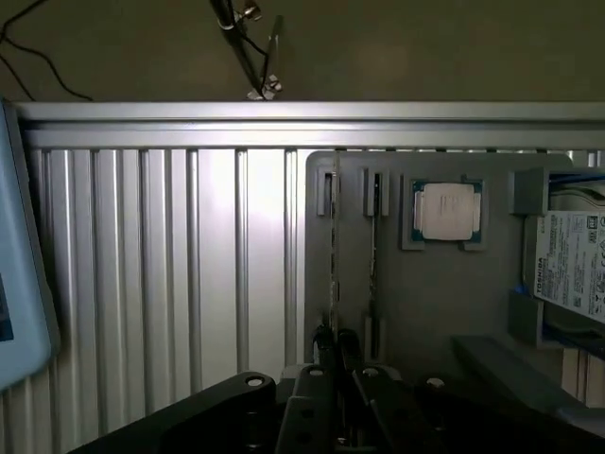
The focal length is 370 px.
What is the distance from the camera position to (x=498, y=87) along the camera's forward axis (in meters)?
1.131

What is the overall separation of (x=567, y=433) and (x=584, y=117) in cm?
30.1

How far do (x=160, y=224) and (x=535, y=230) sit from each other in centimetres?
28.5

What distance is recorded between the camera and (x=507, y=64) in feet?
3.705

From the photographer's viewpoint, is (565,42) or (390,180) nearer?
(390,180)

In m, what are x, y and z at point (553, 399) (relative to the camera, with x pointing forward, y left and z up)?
(0.179, -0.122, -0.082)

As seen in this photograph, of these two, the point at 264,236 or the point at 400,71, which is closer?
the point at 264,236

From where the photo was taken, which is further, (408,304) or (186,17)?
(186,17)

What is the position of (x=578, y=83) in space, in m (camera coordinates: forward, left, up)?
(1.123, -0.842, 0.450)

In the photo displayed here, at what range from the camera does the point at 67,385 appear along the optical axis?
12.13 inches

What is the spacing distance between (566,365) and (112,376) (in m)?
0.374

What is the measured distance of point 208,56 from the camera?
1.149 m

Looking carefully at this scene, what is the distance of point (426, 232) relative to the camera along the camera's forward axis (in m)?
0.275

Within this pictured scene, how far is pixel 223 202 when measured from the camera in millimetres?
299

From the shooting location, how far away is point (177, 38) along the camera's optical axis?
114.9 centimetres

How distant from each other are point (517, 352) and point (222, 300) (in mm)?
239

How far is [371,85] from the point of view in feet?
3.723
